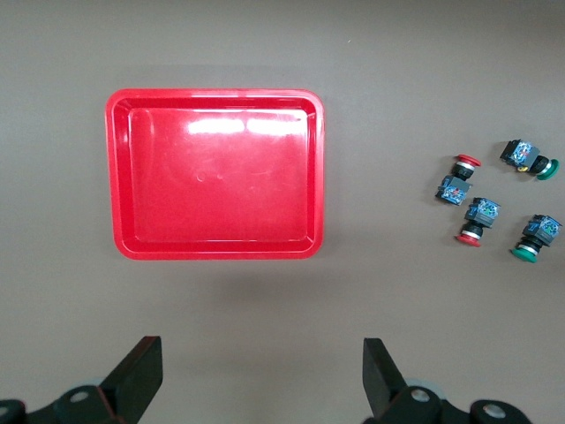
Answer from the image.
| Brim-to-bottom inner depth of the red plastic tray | 2.9 centimetres |
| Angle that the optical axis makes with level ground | 82° |
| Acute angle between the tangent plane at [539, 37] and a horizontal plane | 0° |
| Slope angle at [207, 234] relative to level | 0° |
